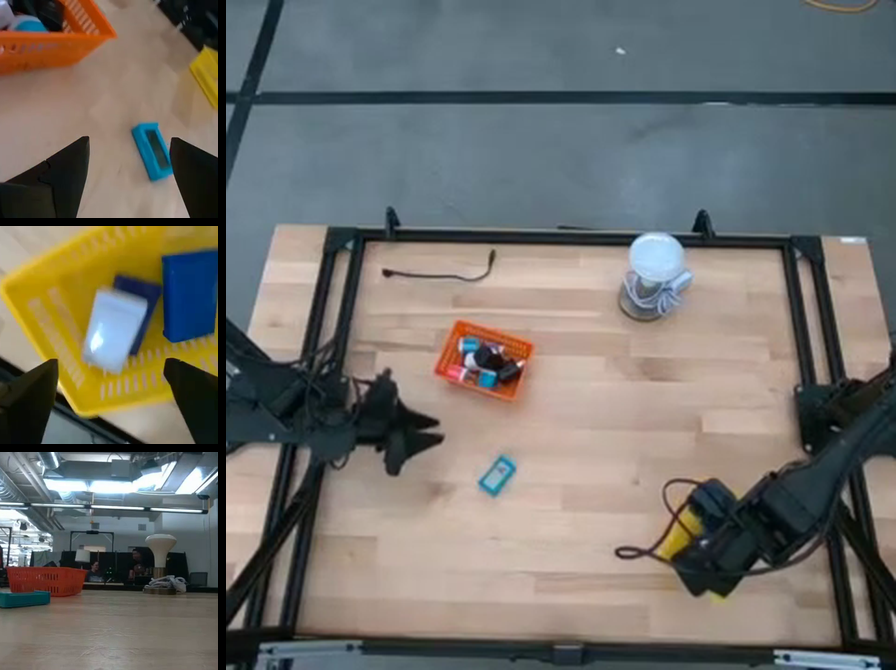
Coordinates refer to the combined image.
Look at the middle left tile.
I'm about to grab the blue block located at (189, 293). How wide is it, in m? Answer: about 0.036 meters
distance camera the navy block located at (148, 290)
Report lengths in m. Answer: about 0.140 meters
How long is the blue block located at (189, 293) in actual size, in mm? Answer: about 59 millimeters
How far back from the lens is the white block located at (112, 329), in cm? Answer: about 13.0 centimeters
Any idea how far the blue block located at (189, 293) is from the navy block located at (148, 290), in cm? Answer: about 2.7 centimeters
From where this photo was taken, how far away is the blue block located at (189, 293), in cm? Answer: about 13.0 centimeters
